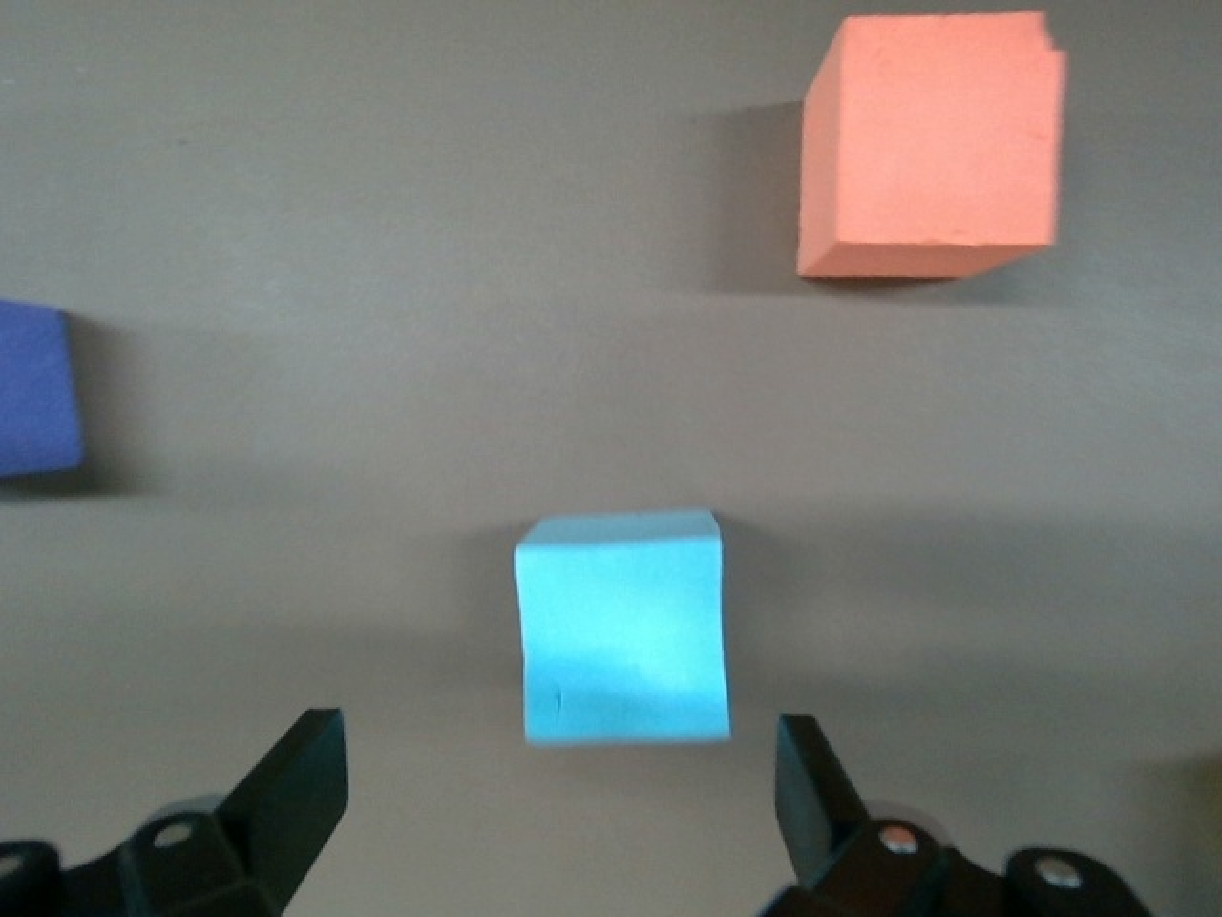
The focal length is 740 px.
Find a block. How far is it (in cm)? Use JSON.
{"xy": [930, 115], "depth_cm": 20.5}
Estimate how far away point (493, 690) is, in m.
0.286
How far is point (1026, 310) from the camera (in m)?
0.263
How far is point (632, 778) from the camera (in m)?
0.286
